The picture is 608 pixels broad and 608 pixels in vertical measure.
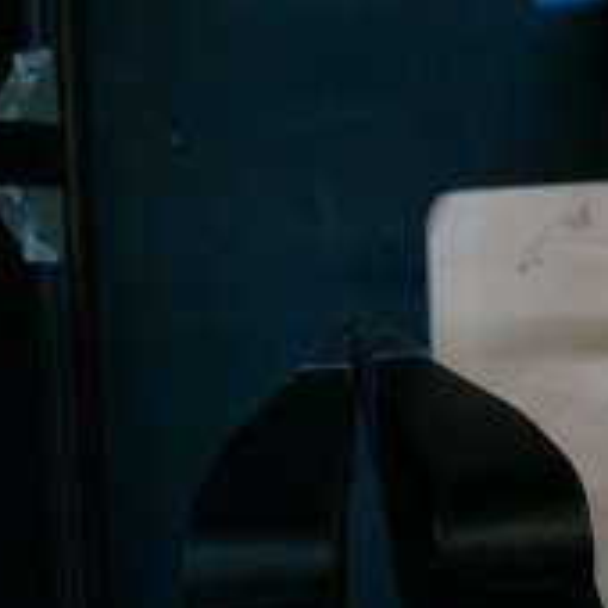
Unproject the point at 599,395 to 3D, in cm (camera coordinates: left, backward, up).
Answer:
(-7.2, -13.3, -1.7)

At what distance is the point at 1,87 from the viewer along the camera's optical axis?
0.260m

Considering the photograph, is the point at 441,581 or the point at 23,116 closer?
the point at 441,581

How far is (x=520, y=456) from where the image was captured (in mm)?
77

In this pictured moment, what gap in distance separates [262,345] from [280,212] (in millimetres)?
47

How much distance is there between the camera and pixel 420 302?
9.58 inches

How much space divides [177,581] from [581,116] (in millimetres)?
252

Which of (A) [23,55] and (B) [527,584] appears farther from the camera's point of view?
(A) [23,55]

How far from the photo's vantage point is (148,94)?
10.62 inches

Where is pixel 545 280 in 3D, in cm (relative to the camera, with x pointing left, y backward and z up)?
(-5.9, -13.4, 0.4)

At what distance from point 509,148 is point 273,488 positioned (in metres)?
0.185

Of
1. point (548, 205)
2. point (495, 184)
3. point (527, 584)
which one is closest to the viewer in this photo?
point (527, 584)

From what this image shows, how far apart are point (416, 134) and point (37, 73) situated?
181 mm

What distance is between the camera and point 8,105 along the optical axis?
26.3 centimetres

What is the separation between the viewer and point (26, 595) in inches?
11.38

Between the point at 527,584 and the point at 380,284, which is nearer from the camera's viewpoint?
the point at 527,584

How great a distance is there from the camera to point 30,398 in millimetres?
283

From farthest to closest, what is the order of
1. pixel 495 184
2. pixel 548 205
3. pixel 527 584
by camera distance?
pixel 495 184 > pixel 548 205 > pixel 527 584

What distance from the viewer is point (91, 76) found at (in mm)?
278

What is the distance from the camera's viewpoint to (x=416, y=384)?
0.336 feet

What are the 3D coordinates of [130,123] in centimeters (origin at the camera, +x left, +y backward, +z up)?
(8.4, -27.4, 6.6)

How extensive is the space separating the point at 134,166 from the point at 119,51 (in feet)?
0.138
